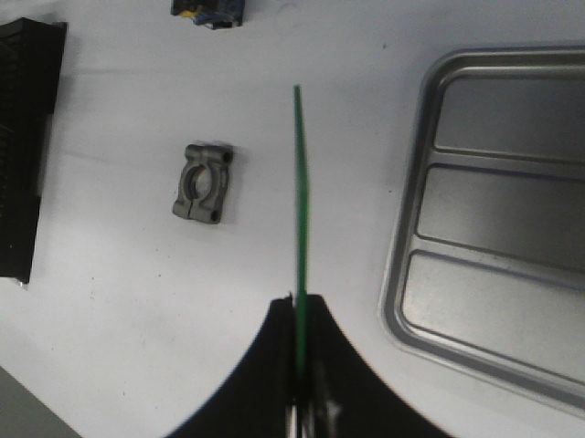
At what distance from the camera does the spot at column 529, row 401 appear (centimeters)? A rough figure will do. Somewhere near 20 centimeters.
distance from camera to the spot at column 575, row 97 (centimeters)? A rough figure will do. I'd say 19 centimeters.
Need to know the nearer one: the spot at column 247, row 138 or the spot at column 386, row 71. That would be the spot at column 386, row 71.
